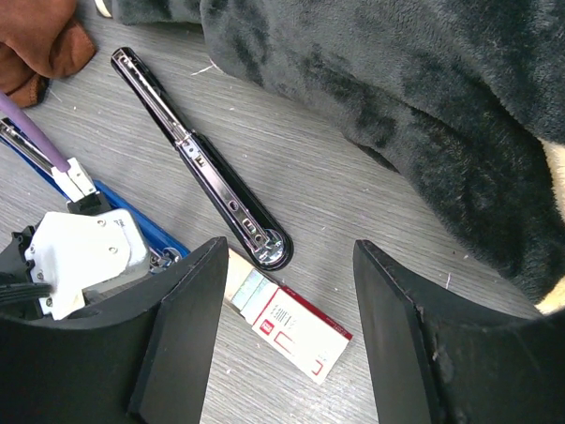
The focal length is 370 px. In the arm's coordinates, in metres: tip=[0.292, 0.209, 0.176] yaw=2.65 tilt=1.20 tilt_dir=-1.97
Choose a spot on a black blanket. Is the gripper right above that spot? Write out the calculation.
Black blanket: pixel (421, 86)
Where the gripper would land: (339, 284)
Offset right in the image ≈ 0.060 m
Offset up in the image ≈ 0.077 m
Image right, in the arm's axes = (cos(yaw), sin(yaw)) = (cos(2.65), sin(2.65)) = (-0.882, 0.472)
Image up, in the arm's axes = (-sin(yaw), cos(yaw)) = (-0.472, -0.882)
Move = offset right × image right + offset up × image up = 0.060 × (-0.882, 0.472) + 0.077 × (-0.472, -0.882) = (-0.089, -0.040) m
Target = tip + move = (0.292, 0.209) + (-0.089, -0.040) = (0.203, 0.169) m
Distance to move = √((-0.089)² + (-0.040)²) = 0.098 m
Lined up (within 0.02 m)? 0.098 ≥ 0.02, so no
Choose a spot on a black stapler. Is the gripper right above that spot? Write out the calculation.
Black stapler: pixel (202, 165)
Where the gripper would land: (339, 284)
Offset right in the image ≈ -0.117 m
Offset up in the image ≈ 0.105 m
Image right, in the arm's axes = (cos(yaw), sin(yaw)) = (cos(2.65), sin(2.65)) = (-0.882, 0.472)
Image up, in the arm's axes = (-sin(yaw), cos(yaw)) = (-0.472, -0.882)
Move = offset right × image right + offset up × image up = -0.117 × (-0.882, 0.472) + 0.105 × (-0.472, -0.882) = (0.054, -0.148) m
Target = tip + move = (0.292, 0.209) + (0.054, -0.148) = (0.346, 0.061) m
Distance to move = √(0.054² + (-0.148)²) = 0.158 m
Lined up (within 0.02 m)? 0.158 ≥ 0.02, so no
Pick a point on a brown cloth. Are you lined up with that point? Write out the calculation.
Brown cloth: pixel (38, 22)
Where the gripper would land: (339, 284)
Offset right in the image ≈ -0.296 m
Offset up in the image ≈ 0.267 m
Image right, in the arm's axes = (cos(yaw), sin(yaw)) = (cos(2.65), sin(2.65)) = (-0.882, 0.472)
Image up, in the arm's axes = (-sin(yaw), cos(yaw)) = (-0.472, -0.882)
Move = offset right × image right + offset up × image up = -0.296 × (-0.882, 0.472) + 0.267 × (-0.472, -0.882) = (0.135, -0.375) m
Target = tip + move = (0.292, 0.209) + (0.135, -0.375) = (0.427, -0.166) m
Distance to move = √(0.135² + (-0.375)²) = 0.399 m
Lined up (within 0.02 m)? 0.399 ≥ 0.02, so no
